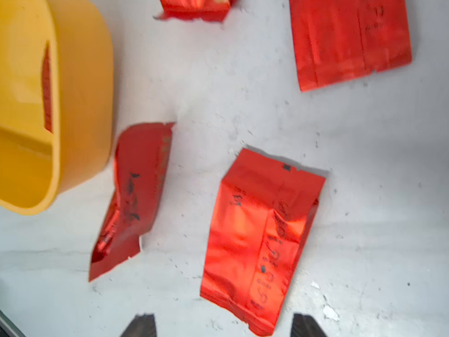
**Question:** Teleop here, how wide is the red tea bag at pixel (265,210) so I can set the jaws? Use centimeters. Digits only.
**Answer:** 5.5

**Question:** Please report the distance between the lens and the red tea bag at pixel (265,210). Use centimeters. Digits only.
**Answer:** 17.0

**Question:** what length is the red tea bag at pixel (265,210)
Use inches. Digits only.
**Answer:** 3.8

